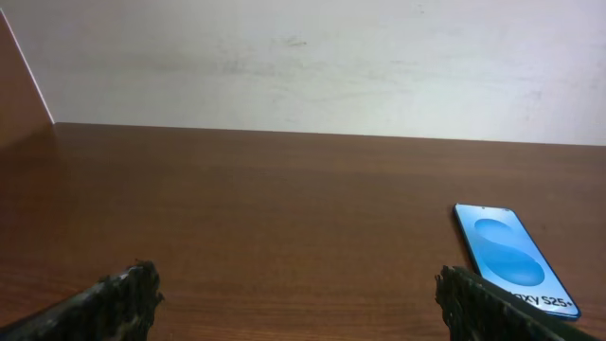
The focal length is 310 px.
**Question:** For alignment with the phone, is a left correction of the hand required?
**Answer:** No

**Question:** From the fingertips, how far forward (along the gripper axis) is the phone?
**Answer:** ~0.178 metres

